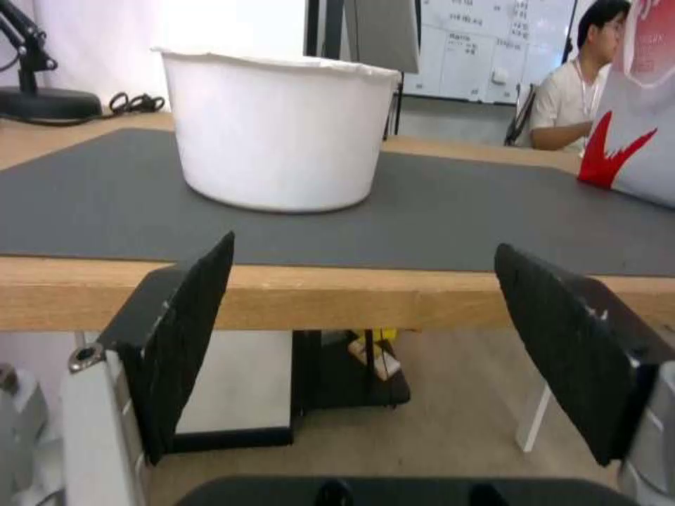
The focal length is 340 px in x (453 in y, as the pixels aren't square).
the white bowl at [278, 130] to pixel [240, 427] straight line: 98.3 cm
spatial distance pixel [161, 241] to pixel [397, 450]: 107.1 cm
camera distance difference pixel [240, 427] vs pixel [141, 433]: 100.1 cm
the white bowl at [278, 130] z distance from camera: 26.9 cm
